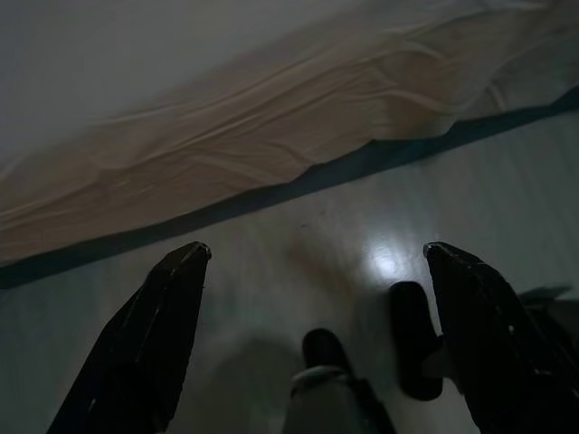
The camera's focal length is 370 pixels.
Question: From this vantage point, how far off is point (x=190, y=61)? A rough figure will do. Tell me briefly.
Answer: Approximately 28 cm.

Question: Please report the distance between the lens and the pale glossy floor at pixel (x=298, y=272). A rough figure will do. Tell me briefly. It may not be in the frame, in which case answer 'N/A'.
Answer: It's about 64 cm away.

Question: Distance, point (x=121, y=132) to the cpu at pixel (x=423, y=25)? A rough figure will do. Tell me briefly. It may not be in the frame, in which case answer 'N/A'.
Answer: N/A

